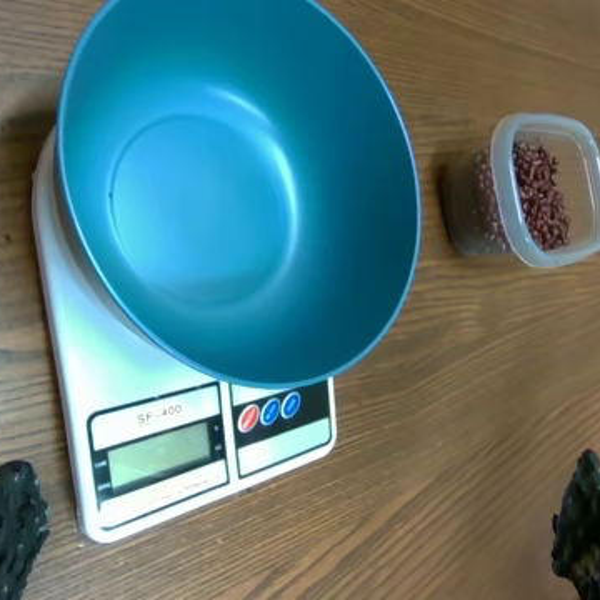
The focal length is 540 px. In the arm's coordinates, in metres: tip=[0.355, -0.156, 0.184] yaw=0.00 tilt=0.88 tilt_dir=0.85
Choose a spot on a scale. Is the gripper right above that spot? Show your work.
Scale: at (184, 439)
Going straight down, the gripper lands at: (42, 425)
Offset right in the image ≈ 0.062 m
Offset up in the image ≈ -0.007 m
Image right, in the arm's axes = (cos(yaw), sin(yaw)) = (cos(0.00), sin(0.00)) = (1.000, 0.000)
Image up, in the arm's axes = (-sin(yaw), cos(yaw)) = (0.000, 1.000)
Move = offset right × image right + offset up × image up = 0.062 × (1.000, 0.000) + (-0.007) × (0.000, 1.000) = (0.062, -0.007) m
New position = tip + move = (0.355, -0.156) + (0.062, -0.007) = (0.417, -0.163) m
Distance to move = √(0.062² + (-0.007)²) = 0.062 m
Lined up (within 0.02 m)? 0.062 ≥ 0.02, so no
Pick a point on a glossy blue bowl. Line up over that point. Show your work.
Glossy blue bowl: at (235, 164)
Going straight down, the gripper lands at: (42, 425)
Offset right in the image ≈ 0.071 m
Offset up in the image ≈ 0.130 m
Image right, in the arm's axes = (cos(yaw), sin(yaw)) = (cos(0.00), sin(0.00)) = (1.000, 0.000)
Image up, in the arm's axes = (-sin(yaw), cos(yaw)) = (0.000, 1.000)
Move = offset right × image right + offset up × image up = 0.071 × (1.000, 0.000) + 0.130 × (0.000, 1.000) = (0.071, 0.130) m
New position = tip + move = (0.355, -0.156) + (0.071, 0.130) = (0.426, -0.026) m
Distance to move = √(0.071² + 0.130²) = 0.148 m
Already lined up (within 0.02 m)? 0.148 ≥ 0.02, so no
